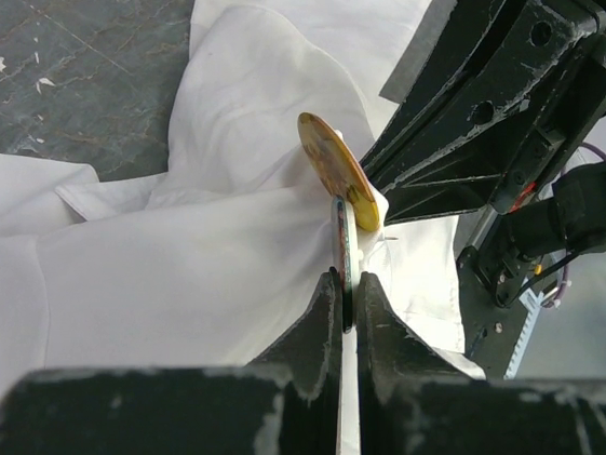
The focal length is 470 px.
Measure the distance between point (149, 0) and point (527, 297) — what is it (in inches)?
19.54

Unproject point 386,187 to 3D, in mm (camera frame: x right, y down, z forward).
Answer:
(34, -16, 189)

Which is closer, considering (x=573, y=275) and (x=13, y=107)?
(x=13, y=107)

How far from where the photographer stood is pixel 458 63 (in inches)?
6.74

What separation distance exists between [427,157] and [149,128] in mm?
235

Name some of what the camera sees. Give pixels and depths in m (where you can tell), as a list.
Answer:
- brooch (334,170): 0.142 m
- raised fabric (163,277)

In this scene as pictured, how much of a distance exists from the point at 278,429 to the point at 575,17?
0.160 meters

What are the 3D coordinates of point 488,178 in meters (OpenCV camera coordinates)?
(0.084, -0.022, 0.203)

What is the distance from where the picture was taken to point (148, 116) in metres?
0.350

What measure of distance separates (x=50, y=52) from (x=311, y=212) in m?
0.254

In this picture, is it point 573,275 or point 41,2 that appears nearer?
point 41,2

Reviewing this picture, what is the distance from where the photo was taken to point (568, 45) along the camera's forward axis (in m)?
0.141

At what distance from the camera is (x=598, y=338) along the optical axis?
1.963 feet

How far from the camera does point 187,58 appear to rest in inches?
15.07

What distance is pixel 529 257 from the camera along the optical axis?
1.724ft

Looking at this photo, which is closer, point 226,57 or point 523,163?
point 523,163

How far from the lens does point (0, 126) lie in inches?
11.75

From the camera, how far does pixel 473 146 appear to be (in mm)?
194
